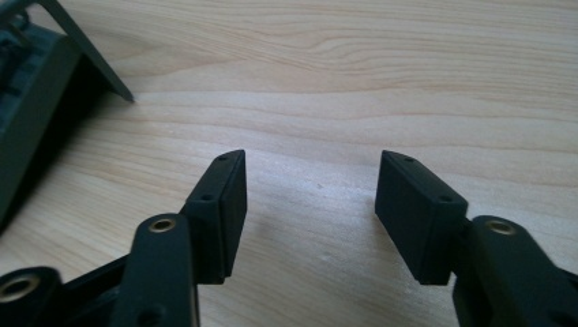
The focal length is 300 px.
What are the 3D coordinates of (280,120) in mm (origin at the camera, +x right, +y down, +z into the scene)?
(-4, -20, 140)

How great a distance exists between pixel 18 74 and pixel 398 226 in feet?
0.484

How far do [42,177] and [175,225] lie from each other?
0.120 meters

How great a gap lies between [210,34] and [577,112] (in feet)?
0.606

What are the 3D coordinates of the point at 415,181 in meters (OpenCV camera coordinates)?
(0.033, 0.005, 0.077)

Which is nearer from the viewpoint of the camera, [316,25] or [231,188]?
[231,188]

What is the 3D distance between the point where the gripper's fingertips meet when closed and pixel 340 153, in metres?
0.024

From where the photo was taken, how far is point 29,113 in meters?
0.113

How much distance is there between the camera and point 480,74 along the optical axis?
5.51 inches

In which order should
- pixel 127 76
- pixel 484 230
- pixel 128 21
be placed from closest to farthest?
pixel 484 230 < pixel 127 76 < pixel 128 21

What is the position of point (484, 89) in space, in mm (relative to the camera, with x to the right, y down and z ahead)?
(90, -34, 136)

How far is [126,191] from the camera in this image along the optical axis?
13.1 cm

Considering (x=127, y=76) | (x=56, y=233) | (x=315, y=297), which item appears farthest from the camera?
(x=127, y=76)

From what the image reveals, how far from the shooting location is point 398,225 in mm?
85

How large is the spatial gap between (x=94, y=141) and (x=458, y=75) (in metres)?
0.181

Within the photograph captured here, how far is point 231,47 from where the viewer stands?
0.168 m

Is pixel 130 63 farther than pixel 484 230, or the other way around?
pixel 130 63

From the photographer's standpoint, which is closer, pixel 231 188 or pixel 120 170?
pixel 231 188

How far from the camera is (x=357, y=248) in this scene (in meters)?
0.109

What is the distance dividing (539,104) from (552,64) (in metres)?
0.026

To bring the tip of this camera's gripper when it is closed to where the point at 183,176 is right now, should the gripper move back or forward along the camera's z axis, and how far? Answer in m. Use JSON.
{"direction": "forward", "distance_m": 0.019}

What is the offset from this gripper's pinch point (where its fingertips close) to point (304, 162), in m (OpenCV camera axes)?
(-0.002, -0.007, 0.016)

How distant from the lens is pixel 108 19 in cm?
19.6

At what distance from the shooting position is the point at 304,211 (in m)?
0.118

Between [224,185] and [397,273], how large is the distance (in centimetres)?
7.0

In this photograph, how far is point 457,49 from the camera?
149 millimetres

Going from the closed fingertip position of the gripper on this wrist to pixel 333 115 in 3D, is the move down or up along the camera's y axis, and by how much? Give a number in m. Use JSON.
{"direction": "up", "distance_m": 0.029}
